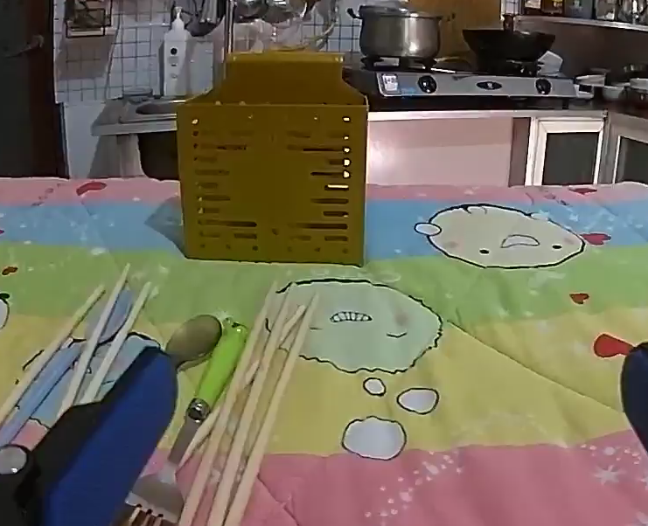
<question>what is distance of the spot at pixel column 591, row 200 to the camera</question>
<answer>54.2 centimetres, roughly.</answer>
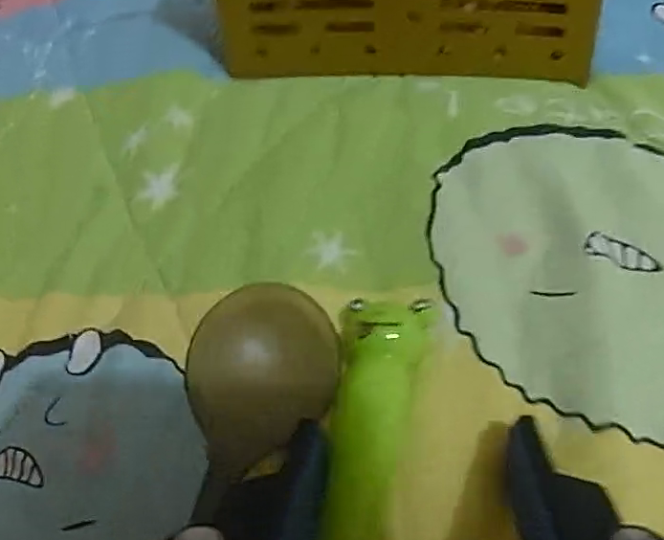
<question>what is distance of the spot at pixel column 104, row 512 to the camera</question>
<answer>12.2 centimetres, roughly.</answer>
